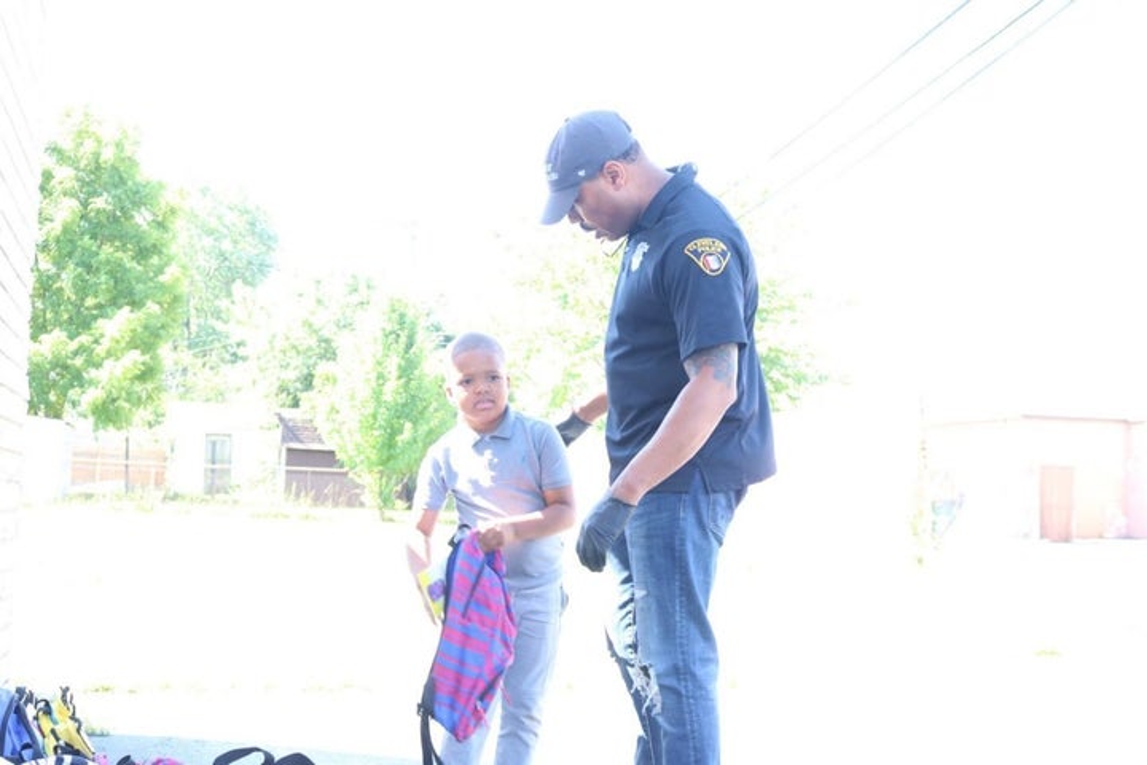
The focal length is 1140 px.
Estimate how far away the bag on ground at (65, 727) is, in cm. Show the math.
Edges: (62, 686), (90, 759)
Actual size ≈ 24.8 cm
Size in pixels = √((90 - 62)² + (759 - 686)²) = 78 px
Depth = focal length · actual size / size in pixels = 1140 · 24.8 / 78 = 362.5 cm
